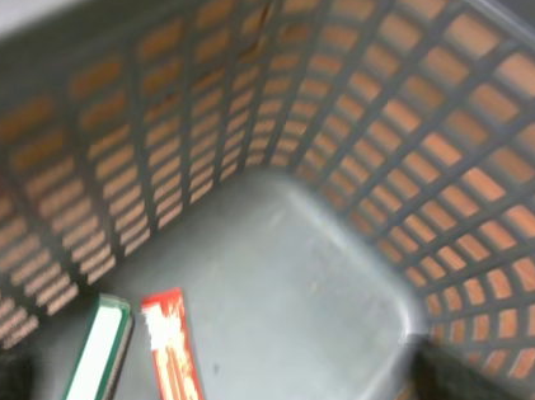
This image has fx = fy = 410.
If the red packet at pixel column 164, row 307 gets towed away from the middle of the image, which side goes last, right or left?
right
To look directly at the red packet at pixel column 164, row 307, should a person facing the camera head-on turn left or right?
right
